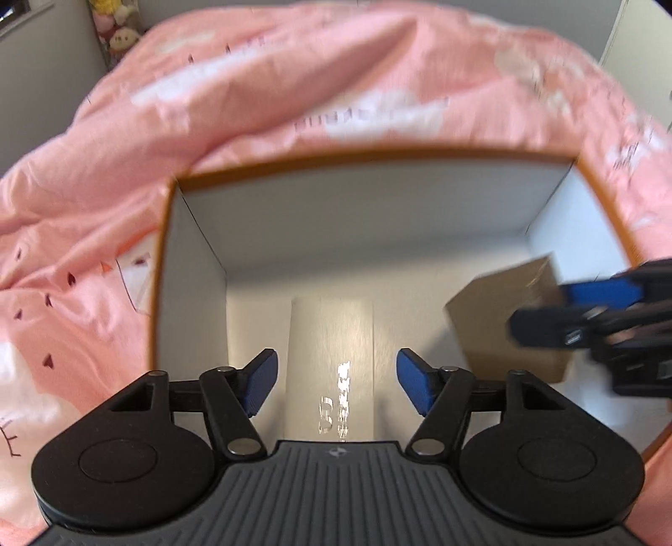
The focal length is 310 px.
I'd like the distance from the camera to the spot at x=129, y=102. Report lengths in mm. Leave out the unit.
288
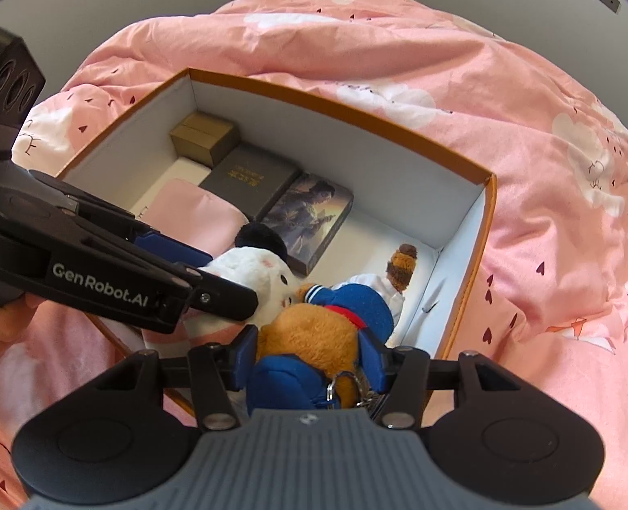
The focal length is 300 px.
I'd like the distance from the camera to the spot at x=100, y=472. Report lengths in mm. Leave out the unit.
33
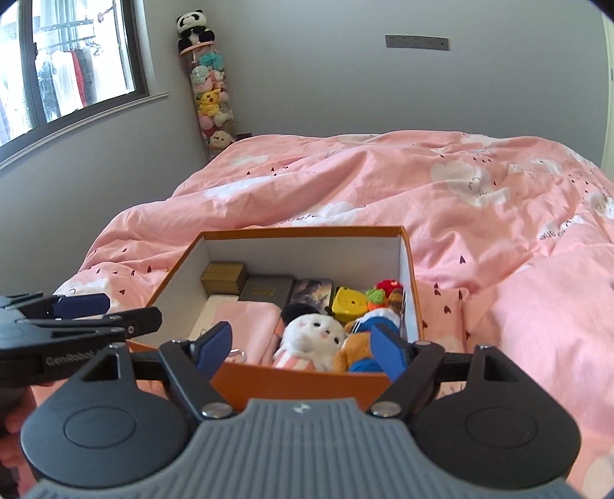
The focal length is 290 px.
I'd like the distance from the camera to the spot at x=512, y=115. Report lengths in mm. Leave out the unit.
1402
